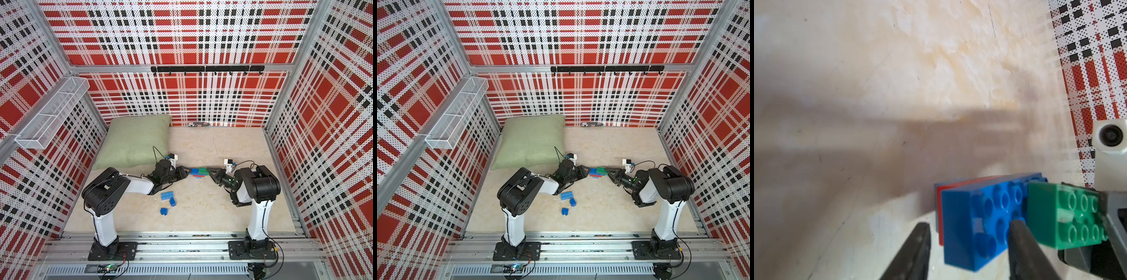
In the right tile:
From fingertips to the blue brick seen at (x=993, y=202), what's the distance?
2.0 cm
